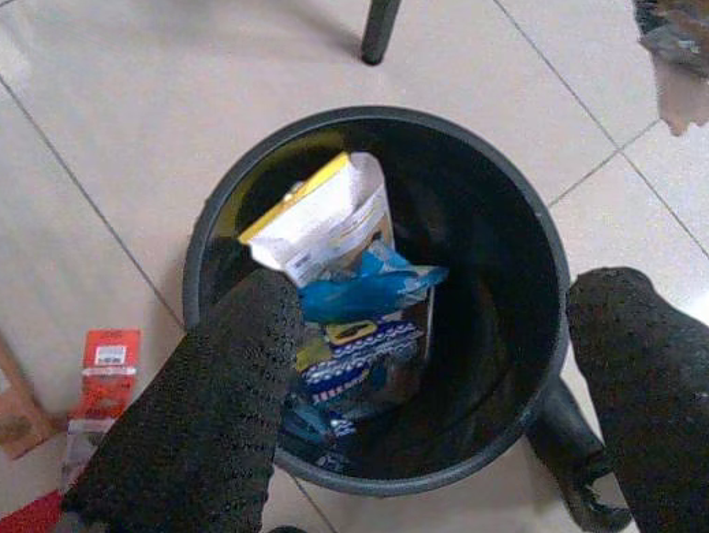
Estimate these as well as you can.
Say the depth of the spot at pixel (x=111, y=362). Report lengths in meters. 0.563 meters
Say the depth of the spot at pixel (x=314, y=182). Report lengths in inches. 15.9 inches
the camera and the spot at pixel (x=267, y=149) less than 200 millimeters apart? no
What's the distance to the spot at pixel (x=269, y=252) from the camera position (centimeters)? 41.0 centimeters
